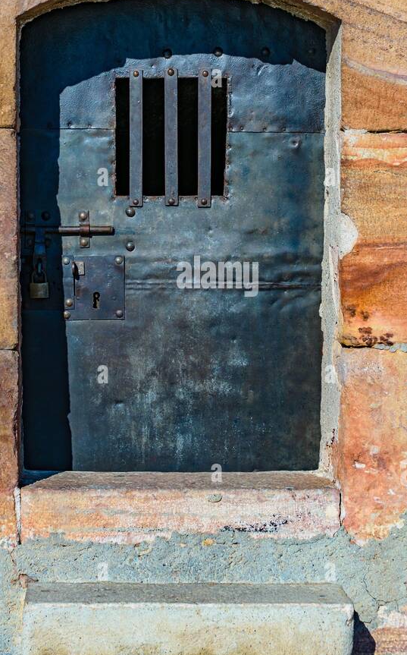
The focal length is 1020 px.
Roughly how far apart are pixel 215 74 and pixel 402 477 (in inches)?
62.1

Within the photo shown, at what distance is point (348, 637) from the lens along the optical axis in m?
3.32

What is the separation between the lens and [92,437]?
376cm

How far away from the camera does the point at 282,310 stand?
3.75 m

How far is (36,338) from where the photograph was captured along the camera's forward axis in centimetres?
372

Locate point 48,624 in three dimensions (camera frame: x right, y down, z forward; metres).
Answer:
(-0.50, 0.96, 3.32)

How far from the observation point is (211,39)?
3.65 metres

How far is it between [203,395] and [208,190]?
750mm

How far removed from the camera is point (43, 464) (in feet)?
12.4

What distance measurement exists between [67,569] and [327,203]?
5.24 ft

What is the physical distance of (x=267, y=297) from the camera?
3.74m

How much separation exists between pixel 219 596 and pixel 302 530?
15.5 inches

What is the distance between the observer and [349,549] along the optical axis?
3.59 m

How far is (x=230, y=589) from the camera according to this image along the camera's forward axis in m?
3.50

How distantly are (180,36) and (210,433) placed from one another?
1448 millimetres

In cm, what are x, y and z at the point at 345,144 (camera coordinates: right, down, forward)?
(49, -63, 348)

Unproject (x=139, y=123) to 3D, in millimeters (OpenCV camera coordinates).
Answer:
(-228, -732, 3647)

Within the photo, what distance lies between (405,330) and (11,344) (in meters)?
1.36
